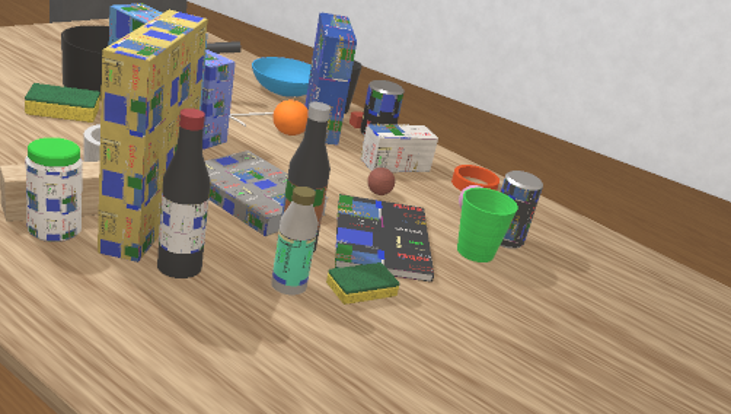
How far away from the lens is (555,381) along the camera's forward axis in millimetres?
1054

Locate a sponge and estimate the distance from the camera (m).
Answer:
(61, 102), 1.470 m

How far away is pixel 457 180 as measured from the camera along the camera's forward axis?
153.8 cm

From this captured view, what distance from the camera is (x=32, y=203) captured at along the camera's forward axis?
1.11 m

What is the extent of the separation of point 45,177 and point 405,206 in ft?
1.92

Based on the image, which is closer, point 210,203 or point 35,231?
point 35,231

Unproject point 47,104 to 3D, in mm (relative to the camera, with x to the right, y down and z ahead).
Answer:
(-559, -180, 1468)

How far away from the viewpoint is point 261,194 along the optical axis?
4.270ft

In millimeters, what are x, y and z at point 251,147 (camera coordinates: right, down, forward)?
(-213, -110, 1529)

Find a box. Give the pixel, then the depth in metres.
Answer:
(332, 69), 1.541 metres

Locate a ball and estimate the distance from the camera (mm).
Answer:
(380, 181), 1422 mm

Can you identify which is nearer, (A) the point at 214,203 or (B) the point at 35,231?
(B) the point at 35,231

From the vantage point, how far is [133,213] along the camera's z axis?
109.4 cm

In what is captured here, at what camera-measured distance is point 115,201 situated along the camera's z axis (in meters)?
1.09

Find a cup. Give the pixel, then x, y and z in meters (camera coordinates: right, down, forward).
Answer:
(484, 225), at (0.189, 0.029, 1.260)

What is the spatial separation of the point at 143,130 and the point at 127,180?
0.252ft

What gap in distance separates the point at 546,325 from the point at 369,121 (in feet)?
2.16

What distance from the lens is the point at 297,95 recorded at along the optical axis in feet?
5.85

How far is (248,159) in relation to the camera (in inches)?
55.36

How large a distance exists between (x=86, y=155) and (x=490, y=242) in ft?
2.19
